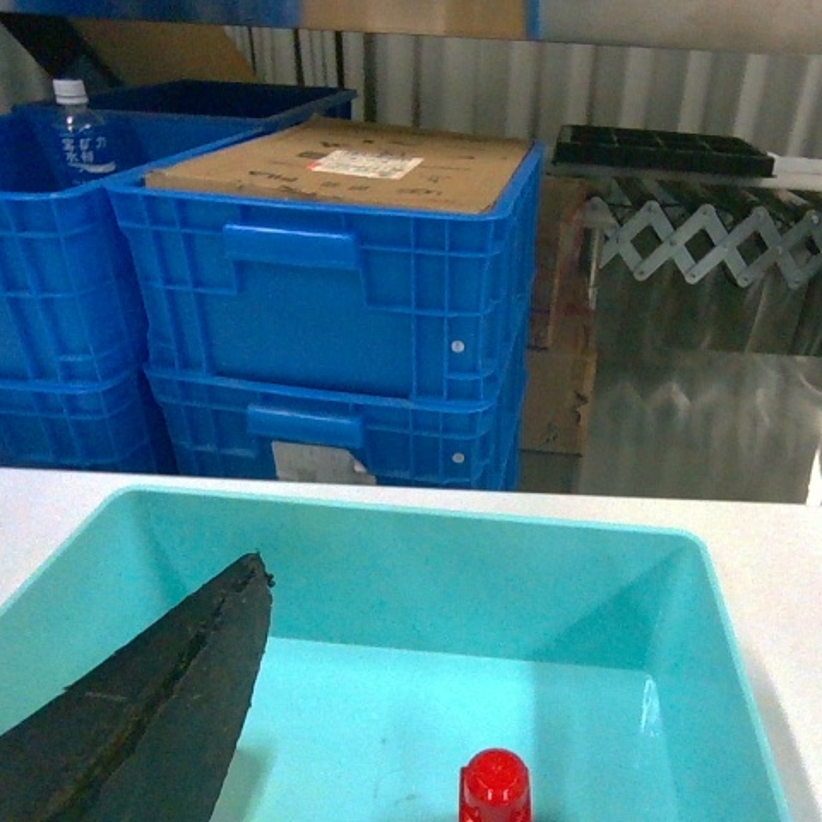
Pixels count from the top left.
[INFO] end effector proximity winner the blue box vs the red block: The red block.
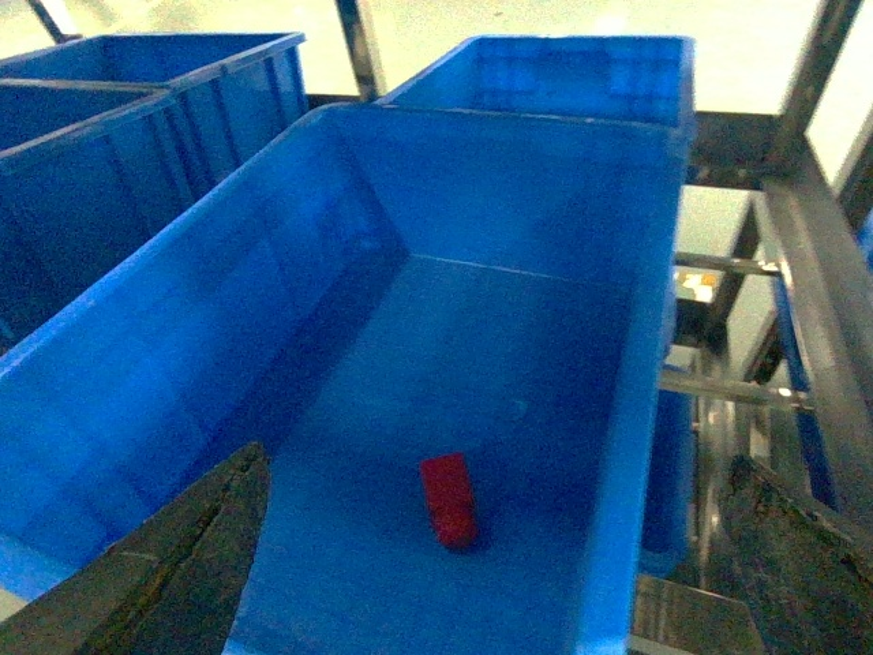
[INFO] end effector proximity winner the blue box vs the red block: The red block.
